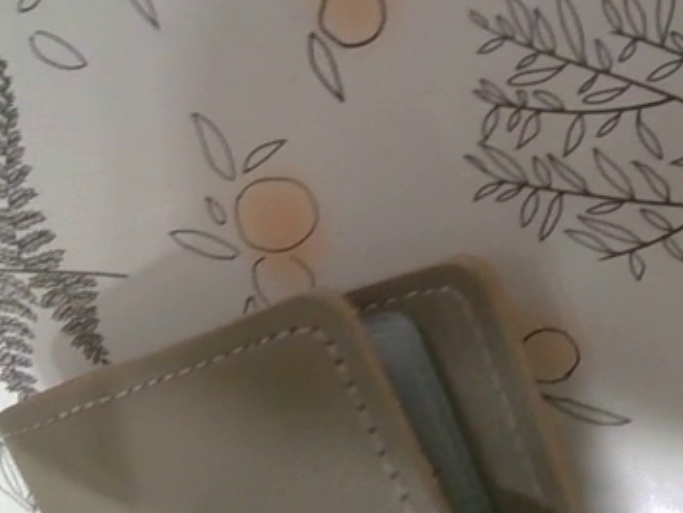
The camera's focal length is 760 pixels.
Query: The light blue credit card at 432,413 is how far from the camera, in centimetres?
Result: I'd say 9.1 centimetres.
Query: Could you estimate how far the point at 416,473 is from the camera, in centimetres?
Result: Roughly 8.6 centimetres.
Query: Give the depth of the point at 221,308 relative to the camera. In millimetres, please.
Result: Somewhere near 116 millimetres.
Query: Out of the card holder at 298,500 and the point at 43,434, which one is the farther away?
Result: I think the point at 43,434.
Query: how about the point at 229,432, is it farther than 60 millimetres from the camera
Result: Yes.
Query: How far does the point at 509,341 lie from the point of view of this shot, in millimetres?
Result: I'd estimate 91 millimetres.
